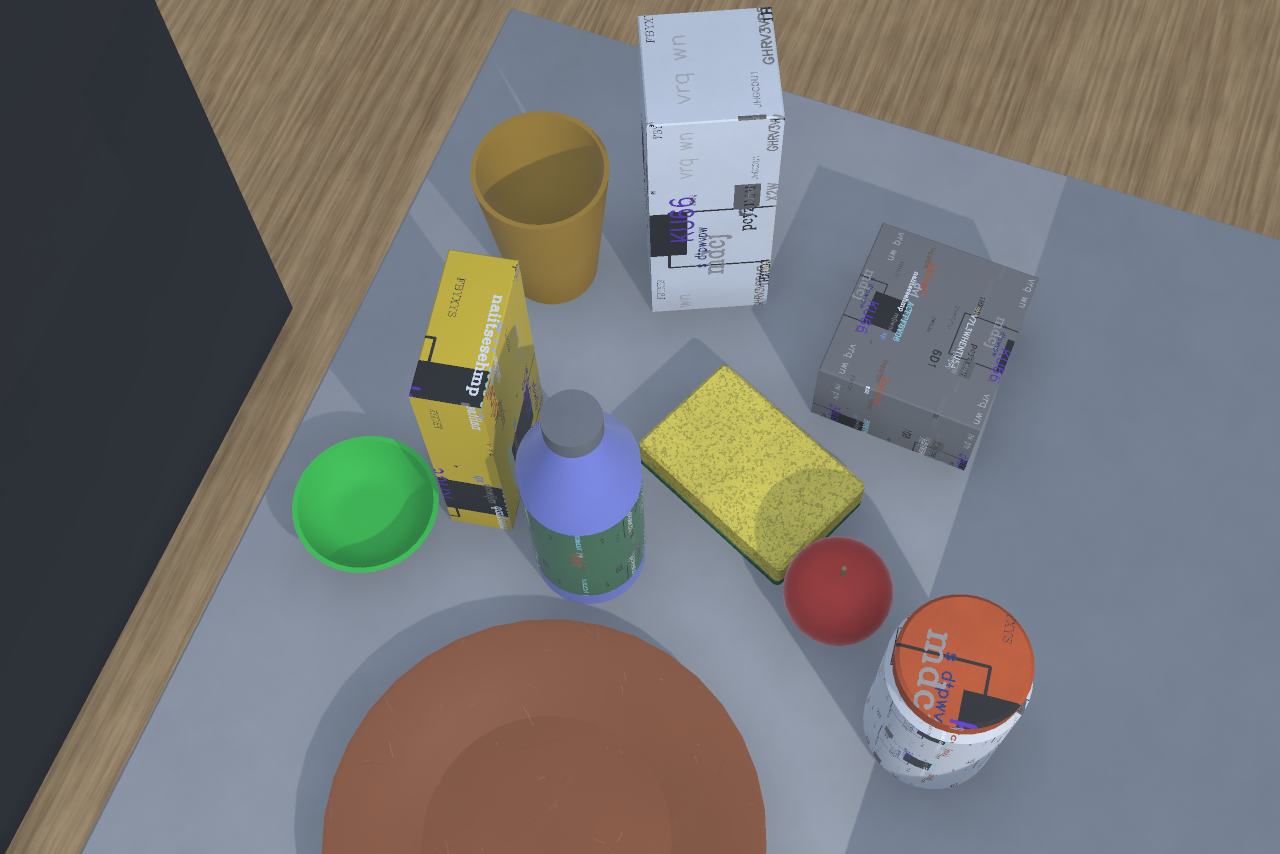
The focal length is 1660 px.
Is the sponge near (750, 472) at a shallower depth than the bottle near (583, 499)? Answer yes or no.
No.

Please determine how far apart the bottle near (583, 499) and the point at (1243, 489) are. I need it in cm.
Straight line: 40.2 centimeters.

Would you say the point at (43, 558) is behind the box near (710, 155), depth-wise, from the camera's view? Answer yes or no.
Yes.

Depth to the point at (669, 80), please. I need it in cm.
The camera is 84.1 centimeters from the point at (669, 80).

